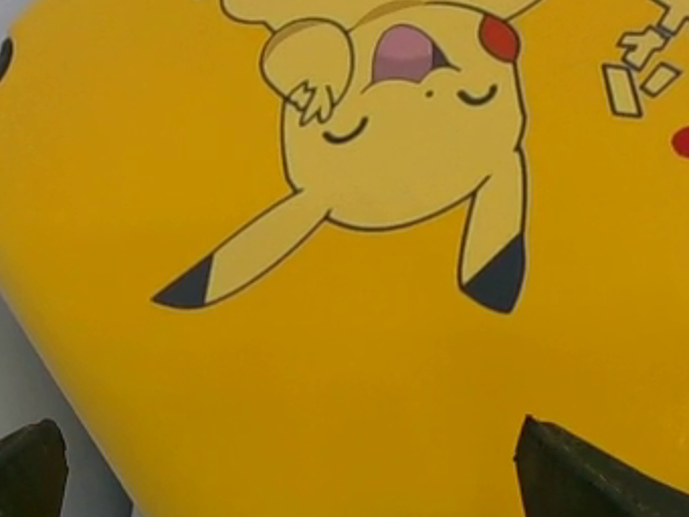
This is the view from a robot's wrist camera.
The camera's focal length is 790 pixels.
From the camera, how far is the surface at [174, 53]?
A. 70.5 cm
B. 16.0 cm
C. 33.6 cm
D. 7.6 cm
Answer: C
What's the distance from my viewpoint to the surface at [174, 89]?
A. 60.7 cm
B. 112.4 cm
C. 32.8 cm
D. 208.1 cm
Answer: C
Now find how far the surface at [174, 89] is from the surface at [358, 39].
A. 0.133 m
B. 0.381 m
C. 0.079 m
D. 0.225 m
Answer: C
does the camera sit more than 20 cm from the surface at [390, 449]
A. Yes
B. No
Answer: A
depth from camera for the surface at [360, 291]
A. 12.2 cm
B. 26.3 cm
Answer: B
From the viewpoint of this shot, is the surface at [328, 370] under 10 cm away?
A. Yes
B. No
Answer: B
